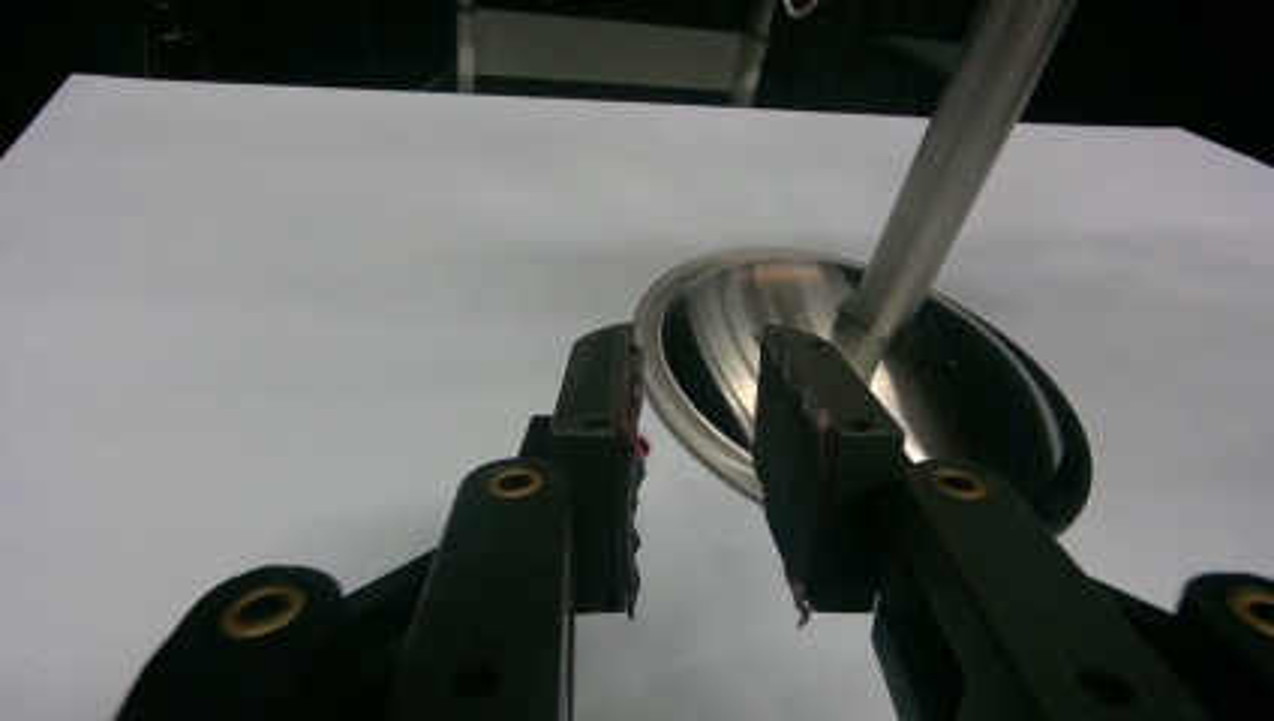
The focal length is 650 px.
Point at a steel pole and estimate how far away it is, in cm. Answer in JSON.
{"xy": [947, 166], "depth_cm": 16.3}
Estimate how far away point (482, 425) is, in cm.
16.8
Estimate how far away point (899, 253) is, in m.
0.181
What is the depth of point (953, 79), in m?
0.157
